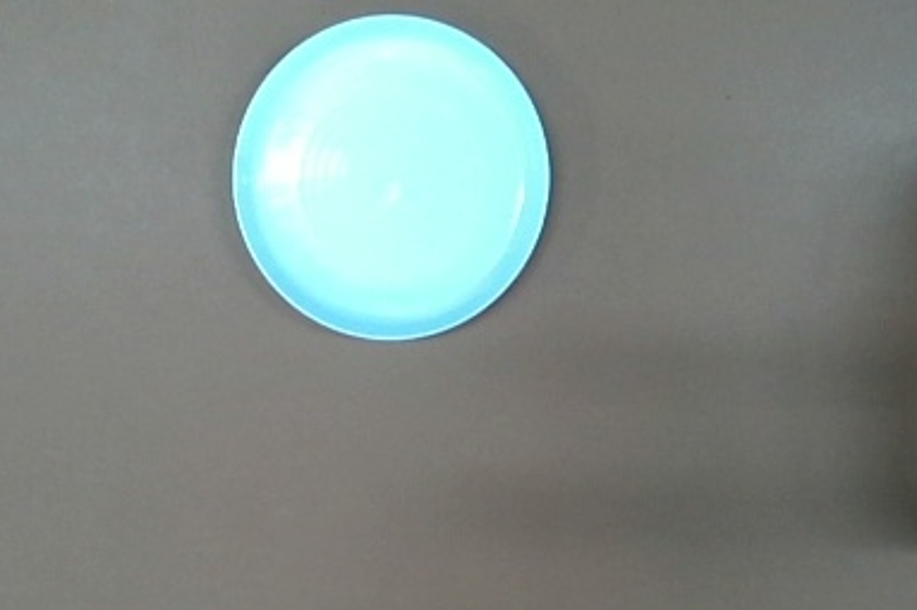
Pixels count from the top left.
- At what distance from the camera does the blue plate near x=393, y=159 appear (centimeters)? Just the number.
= 55.2
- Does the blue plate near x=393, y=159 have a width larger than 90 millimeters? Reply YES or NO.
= YES.
